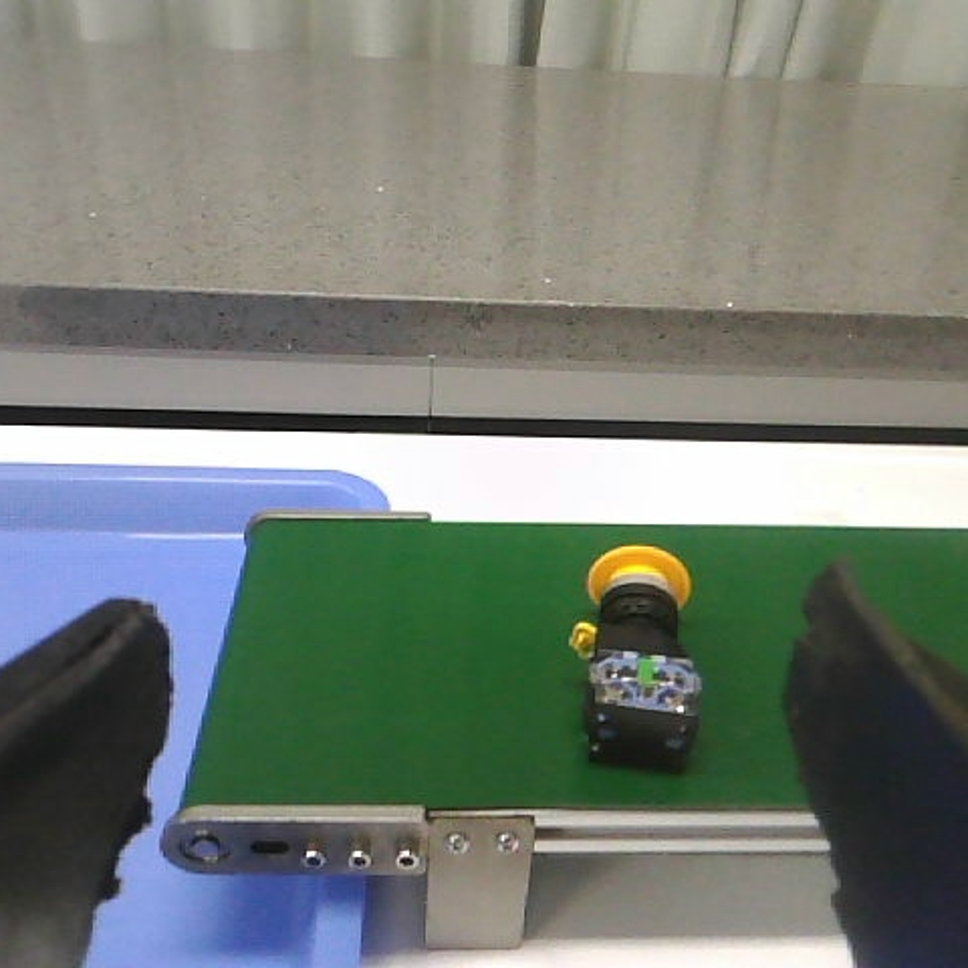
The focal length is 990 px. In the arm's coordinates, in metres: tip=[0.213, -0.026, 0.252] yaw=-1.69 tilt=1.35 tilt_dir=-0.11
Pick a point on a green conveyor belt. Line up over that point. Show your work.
Green conveyor belt: at (400, 666)
Where the gripper would land: below the image
Error right in the image ≈ -0.033 m
Error up in the image ≈ 0.180 m
Image right, in the arm's axes = (cos(yaw), sin(yaw)) = (cos(-1.69), sin(-1.69)) = (-0.119, -0.993)
Image up, in the arm's axes = (-sin(yaw), cos(yaw)) = (0.993, -0.119)
Move = error right · image right + error up · image up = -0.033 · (-0.119, -0.993) + 0.180 · (0.993, -0.119) = (0.183, 0.011) m
Goal = tip + move = (0.213, -0.026) + (0.183, 0.011) = (0.396, -0.015) m
Distance to move = √(0.183² + 0.011²) = 0.183 m
Lined up to begin with (within 0.02 m)? 0.183 ≥ 0.02, so no
